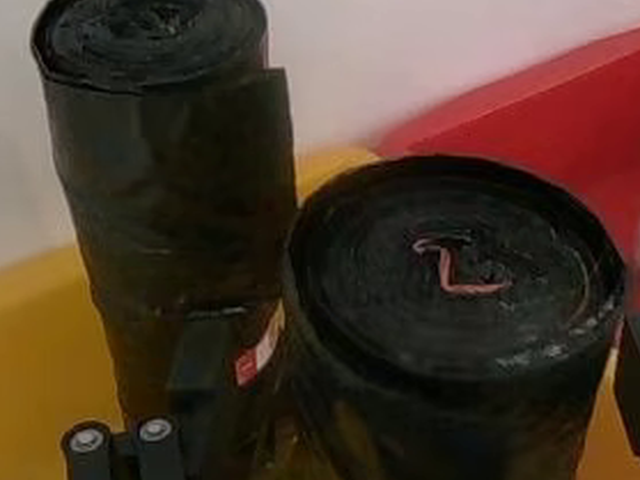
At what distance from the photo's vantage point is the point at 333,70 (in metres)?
0.294

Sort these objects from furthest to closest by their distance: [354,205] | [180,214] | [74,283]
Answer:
1. [74,283]
2. [180,214]
3. [354,205]

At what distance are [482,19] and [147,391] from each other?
0.184 meters

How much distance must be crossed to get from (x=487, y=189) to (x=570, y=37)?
251mm

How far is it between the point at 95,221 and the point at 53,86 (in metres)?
0.031

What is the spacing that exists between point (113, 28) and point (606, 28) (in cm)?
26.2

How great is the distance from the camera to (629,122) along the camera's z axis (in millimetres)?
395

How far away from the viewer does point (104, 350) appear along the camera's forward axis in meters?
0.280

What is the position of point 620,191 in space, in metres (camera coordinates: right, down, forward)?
(0.138, -0.022, 0.405)

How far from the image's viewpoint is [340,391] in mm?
121

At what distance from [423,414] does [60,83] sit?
96mm

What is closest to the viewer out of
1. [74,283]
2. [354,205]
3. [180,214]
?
[354,205]

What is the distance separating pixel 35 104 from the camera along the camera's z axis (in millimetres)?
244

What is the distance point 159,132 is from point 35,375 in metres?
0.128

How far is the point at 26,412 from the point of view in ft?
0.908

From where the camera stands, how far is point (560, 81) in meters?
0.352

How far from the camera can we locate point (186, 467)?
0.483 ft

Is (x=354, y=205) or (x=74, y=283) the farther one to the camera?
(x=74, y=283)

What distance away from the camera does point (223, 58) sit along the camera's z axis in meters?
0.173

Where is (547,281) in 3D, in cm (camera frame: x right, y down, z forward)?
(3.1, 0.6, 12.2)

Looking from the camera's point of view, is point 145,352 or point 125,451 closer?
point 125,451

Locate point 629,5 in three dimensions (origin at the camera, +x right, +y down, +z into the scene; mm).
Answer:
(134, -102, 382)
